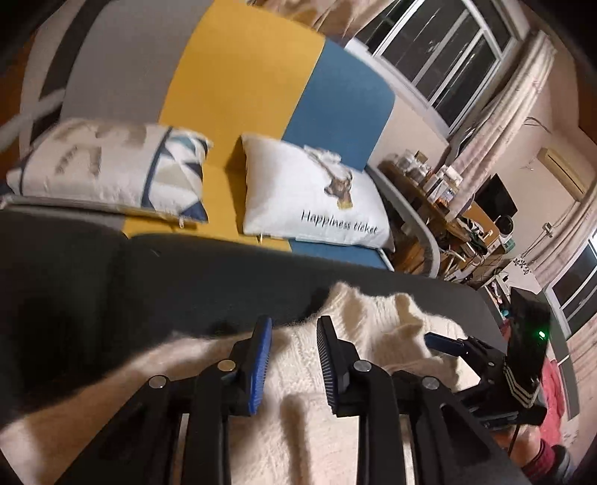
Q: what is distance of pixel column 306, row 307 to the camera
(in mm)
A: About 187 millimeters.
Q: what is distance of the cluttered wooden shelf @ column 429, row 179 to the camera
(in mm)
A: About 1062 millimeters.
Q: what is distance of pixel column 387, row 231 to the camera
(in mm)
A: About 711 millimeters.
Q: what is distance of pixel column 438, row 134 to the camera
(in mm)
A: About 1099 millimeters.
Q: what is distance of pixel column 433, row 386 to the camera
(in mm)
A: About 60 millimeters.
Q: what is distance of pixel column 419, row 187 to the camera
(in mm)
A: About 1062 millimeters.
